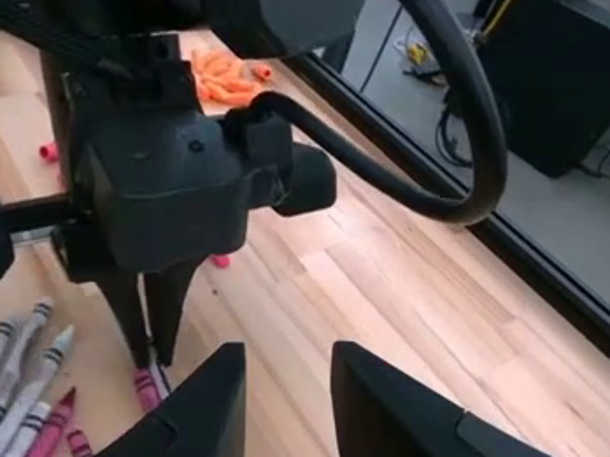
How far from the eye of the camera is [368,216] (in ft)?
1.435

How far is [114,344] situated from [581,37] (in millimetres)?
2158

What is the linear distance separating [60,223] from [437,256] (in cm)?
27.7

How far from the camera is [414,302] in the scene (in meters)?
0.381

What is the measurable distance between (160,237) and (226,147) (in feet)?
0.133

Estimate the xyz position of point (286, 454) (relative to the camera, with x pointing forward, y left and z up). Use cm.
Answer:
(27.0, 0.9, -10.9)

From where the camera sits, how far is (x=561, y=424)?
34.1cm

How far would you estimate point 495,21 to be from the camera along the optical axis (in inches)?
85.36

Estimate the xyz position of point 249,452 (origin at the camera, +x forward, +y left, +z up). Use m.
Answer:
(0.265, 0.026, -0.107)

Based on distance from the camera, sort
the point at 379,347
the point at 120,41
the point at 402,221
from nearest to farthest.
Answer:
the point at 120,41 → the point at 379,347 → the point at 402,221

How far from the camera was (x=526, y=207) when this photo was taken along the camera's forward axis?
209.4cm

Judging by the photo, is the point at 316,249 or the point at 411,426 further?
the point at 316,249

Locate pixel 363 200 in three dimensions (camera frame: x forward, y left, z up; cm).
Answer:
(44.9, -4.4, 2.1)

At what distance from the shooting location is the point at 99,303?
11.84 inches

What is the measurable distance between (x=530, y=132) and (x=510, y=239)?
196.4cm

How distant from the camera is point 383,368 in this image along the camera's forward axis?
0.092 metres

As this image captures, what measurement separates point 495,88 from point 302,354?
2.141m

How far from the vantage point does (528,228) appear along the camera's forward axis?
1.999m

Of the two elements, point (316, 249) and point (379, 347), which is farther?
point (316, 249)

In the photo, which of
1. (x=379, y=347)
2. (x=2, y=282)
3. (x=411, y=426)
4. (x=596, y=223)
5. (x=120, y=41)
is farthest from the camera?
(x=596, y=223)

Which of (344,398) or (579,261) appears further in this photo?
(579,261)

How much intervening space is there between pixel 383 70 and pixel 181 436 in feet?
8.973

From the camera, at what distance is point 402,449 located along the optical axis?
0.238 feet
